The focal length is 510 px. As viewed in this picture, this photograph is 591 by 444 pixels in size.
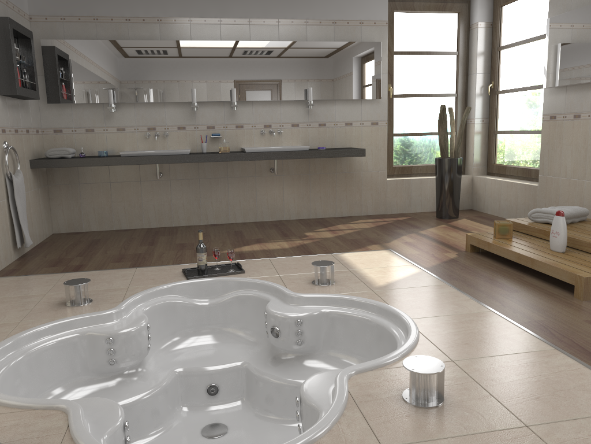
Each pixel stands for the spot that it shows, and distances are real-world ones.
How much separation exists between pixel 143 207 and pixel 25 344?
2981 millimetres

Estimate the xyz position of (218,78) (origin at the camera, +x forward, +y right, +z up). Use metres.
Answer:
(5.26, -0.79, 1.47)

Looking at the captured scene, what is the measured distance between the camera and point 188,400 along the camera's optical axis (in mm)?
3041

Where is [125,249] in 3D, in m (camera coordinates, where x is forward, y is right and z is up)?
(4.46, -1.48, -0.24)

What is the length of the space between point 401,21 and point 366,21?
526mm

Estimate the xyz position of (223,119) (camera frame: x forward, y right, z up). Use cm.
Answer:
(542, -76, 108)

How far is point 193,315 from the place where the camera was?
3.36 m

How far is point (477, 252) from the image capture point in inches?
158

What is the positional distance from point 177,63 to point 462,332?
3.97 m

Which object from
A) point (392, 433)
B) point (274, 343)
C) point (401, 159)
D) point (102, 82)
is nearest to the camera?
point (392, 433)

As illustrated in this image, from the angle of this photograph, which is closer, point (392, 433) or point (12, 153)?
point (392, 433)

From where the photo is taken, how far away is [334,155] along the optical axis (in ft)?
17.1

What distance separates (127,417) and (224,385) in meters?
0.59

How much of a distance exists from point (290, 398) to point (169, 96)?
3.48 metres

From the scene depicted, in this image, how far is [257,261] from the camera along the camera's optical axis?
3.94m

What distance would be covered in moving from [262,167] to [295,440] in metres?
4.19

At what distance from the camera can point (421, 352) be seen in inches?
88.9

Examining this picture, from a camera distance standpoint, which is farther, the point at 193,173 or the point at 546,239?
the point at 193,173

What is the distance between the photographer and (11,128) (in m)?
4.27

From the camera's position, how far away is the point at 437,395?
6.09ft

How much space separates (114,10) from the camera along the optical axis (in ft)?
16.6

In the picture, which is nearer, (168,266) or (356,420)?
(356,420)

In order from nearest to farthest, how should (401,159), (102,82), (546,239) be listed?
(546,239) → (102,82) → (401,159)
